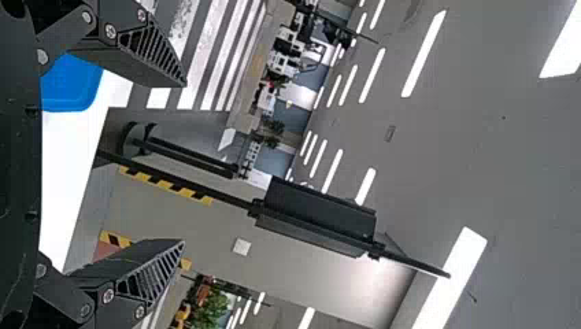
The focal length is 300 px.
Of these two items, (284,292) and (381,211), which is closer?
(284,292)

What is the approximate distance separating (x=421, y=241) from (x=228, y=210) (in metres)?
1.735

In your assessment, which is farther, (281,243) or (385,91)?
(385,91)

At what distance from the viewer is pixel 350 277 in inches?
97.87

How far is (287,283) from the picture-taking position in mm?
2473

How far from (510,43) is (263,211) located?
2.497 meters

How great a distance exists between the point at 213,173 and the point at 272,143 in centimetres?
706.3

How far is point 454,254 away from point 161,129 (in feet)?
8.943

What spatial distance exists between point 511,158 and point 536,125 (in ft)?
0.829

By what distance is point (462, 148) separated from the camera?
257.6 cm

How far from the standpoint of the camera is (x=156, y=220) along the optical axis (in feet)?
7.732

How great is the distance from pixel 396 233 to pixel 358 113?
3.524 m

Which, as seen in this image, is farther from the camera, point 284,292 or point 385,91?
point 385,91

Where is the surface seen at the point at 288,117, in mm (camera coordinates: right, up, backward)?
(-91, 1478, -9583)

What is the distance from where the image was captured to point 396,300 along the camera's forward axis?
2.531m

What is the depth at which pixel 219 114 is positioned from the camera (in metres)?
5.103

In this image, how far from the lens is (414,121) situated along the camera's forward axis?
363.8 centimetres

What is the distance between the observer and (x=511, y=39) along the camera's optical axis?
8.049 feet

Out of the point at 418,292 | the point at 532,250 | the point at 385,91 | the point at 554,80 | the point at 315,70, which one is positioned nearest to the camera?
the point at 532,250

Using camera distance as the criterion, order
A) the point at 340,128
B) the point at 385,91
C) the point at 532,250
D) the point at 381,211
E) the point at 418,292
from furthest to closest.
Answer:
the point at 340,128, the point at 385,91, the point at 381,211, the point at 418,292, the point at 532,250

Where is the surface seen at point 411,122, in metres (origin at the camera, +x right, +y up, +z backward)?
(1.505, 0.505, -3.699)

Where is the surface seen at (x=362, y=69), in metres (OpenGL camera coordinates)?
(1.636, 2.160, -6.810)

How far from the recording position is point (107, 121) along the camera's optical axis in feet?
6.245
